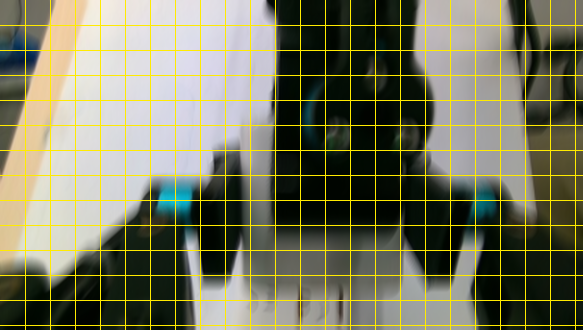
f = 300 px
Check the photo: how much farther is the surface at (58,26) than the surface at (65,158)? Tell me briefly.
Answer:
by 3.0 inches
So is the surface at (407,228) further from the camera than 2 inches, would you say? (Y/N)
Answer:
Y
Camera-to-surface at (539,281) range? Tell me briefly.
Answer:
About 2.1 inches from the camera.
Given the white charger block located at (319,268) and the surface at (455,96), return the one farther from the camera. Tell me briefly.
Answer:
Looks like the surface at (455,96).
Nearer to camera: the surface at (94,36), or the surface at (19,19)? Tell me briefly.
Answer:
The closer one is the surface at (94,36).
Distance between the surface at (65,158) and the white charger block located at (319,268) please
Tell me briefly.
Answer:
It comes to 15.0 inches.
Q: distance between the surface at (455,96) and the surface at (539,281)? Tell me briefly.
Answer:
That's roughly 9.2 inches.
